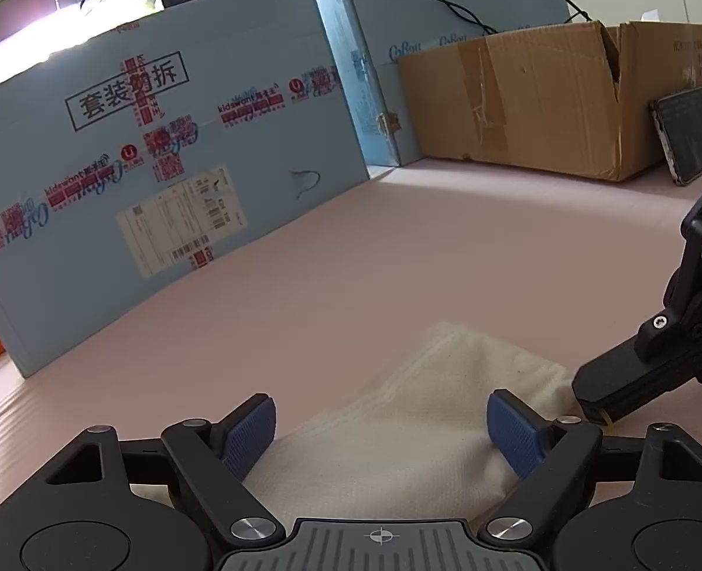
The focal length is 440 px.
What distance is the spot at (348, 182) from the camera at, in m? Reply in plain English. Answer: About 0.527 metres.
Say the depth of the spot at (653, 355). (Unit: m) Reply in plain English. Answer: I'd estimate 0.117 metres.
What's the depth of the spot at (161, 54) in this frame, in m? Reply in plain English. Answer: About 0.375 metres.
Depth estimate for the spot at (242, 468), please. (Unit: m) Reply in plain English. Answer: Its depth is about 0.110 metres.
Who's farther from the camera here, the spot at (479, 82) or the spot at (404, 180)? Reply in plain English. Answer: The spot at (404, 180).
Checking: how far is the spot at (217, 145) from my camera right now, in m? Reply in plain English. Answer: I'd estimate 0.433 metres.
What distance is there between the spot at (348, 182) and the spot at (242, 468), in m? Reply in plain English. Answer: The distance is about 0.454 metres.
